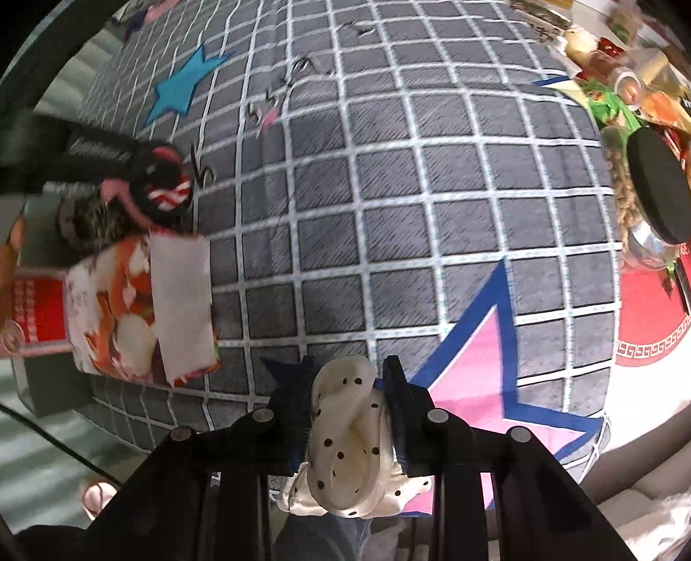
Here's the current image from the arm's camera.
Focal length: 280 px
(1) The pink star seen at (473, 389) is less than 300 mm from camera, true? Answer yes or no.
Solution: Yes
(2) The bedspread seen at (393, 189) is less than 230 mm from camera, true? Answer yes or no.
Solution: Yes
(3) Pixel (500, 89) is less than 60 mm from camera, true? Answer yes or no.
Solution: No
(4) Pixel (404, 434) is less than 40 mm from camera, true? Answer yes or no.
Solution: No
